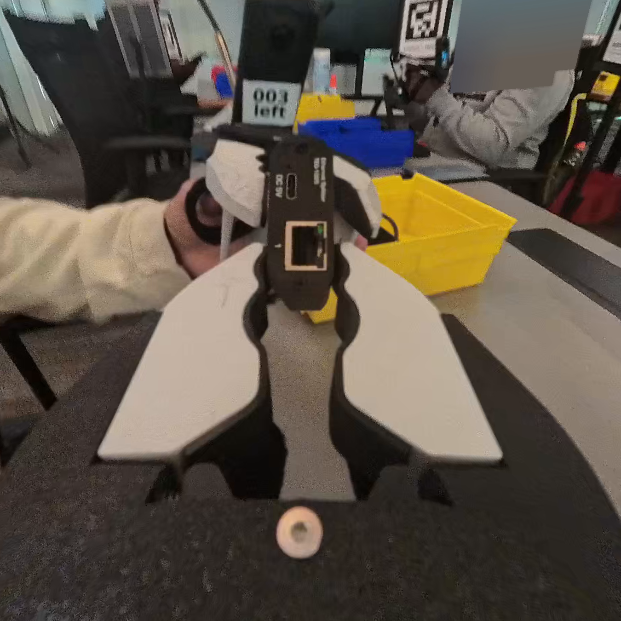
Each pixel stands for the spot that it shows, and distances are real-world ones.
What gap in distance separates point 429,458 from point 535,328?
18.67 inches

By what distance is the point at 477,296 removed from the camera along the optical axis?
51.8cm

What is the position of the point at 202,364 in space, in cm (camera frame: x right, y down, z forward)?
(-2.3, 1.1, 8.0)

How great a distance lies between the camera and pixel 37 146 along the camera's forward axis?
3.628 m

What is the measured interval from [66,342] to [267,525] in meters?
1.632

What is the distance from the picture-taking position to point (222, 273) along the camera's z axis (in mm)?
107

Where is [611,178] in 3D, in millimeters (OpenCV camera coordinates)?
(1811, -813, 2198)

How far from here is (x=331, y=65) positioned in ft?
11.291

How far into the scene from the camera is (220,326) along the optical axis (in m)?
0.090

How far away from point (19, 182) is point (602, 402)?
3731 millimetres

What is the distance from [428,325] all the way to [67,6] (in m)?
5.588

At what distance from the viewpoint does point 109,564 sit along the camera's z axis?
1.93 inches

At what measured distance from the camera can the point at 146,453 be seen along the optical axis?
65mm

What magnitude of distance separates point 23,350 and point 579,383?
0.876 m

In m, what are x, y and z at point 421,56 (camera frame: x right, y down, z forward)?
(0.501, -1.161, 1.578)

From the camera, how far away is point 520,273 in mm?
567

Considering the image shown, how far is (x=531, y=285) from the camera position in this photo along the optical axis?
0.543m

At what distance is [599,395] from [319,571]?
44.6cm
